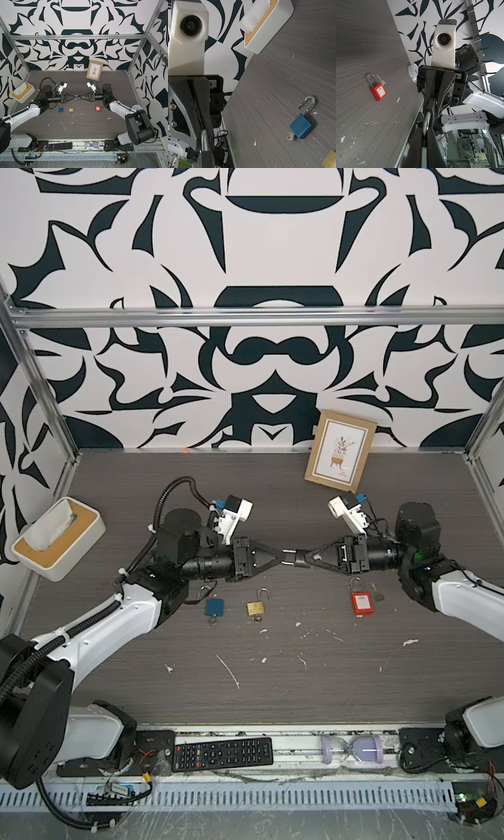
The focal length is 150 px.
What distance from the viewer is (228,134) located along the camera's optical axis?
57.6 cm

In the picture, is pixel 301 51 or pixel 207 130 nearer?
pixel 207 130

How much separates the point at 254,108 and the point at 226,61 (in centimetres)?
31.2

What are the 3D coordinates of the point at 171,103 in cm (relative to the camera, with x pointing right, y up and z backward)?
(-8.6, -1.9, -14.6)

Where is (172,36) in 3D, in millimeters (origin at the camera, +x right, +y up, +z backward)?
(-80, 46, -144)

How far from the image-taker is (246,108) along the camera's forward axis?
0.545m

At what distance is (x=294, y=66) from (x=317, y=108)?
0.450ft

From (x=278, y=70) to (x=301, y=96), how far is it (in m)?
0.133

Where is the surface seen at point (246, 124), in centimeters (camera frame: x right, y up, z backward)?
(-1.9, -12.6, -50.4)

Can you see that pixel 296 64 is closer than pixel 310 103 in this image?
No

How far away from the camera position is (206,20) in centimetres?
15.2

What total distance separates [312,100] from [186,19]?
0.942 ft

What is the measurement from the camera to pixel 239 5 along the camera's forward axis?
67.2 centimetres

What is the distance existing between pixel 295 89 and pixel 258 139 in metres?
0.154

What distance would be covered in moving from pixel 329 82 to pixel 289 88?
9.6 centimetres

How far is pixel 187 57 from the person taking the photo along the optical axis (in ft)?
0.532

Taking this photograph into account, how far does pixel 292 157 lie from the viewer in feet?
1.068

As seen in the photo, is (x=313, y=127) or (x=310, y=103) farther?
(x=310, y=103)

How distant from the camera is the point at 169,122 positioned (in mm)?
155

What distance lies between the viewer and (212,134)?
0.118 m

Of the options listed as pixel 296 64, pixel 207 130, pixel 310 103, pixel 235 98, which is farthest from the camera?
pixel 235 98

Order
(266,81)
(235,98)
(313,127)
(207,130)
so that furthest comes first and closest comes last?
(235,98)
(266,81)
(313,127)
(207,130)

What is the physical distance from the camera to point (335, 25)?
0.396 m
